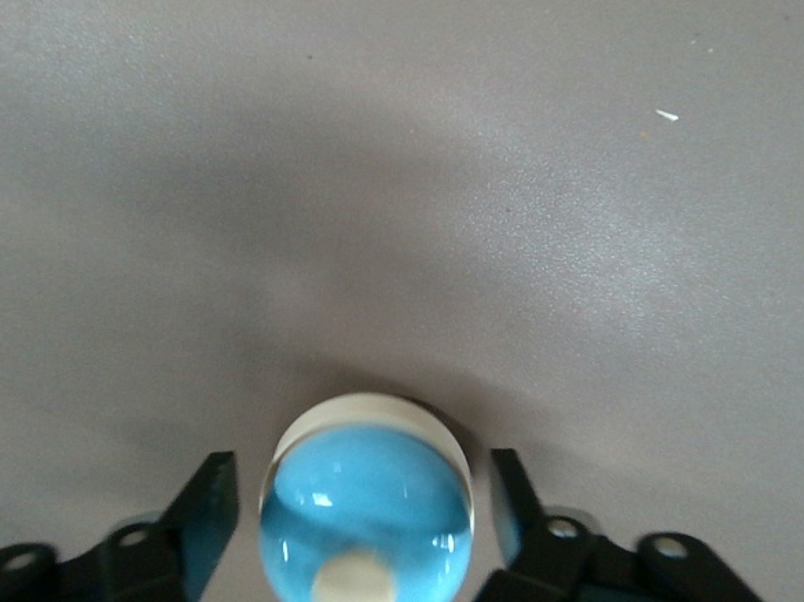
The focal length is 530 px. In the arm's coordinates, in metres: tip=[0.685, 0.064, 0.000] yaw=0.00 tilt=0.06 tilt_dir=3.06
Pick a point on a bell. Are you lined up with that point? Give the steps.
Bell: at (367, 506)
Where the gripper would land: (362, 467)
Error right in the picture ~ 0.005 m
Error up in the picture ~ 0.006 m, after correcting for the viewing angle (in raw pixels, the point is below the landing spot)
Picture right, in the arm's axes = (cos(yaw), sin(yaw)) = (cos(0.00), sin(0.00)) = (1.000, 0.000)
Picture up, in the arm's axes = (-sin(yaw), cos(yaw)) = (0.000, 1.000)
Move = error right * picture right + error up * picture up = 0.005 * (1.000, 0.000) + 0.006 * (0.000, 1.000) = (0.005, 0.006) m
Goal = tip + move = (0.685, 0.064) + (0.005, 0.006) = (0.690, 0.070) m
Length of the move = sqrt(0.005**2 + 0.006**2) = 0.008 m
Lined up (within 0.02 m)? 0.008 < 0.02, so yes
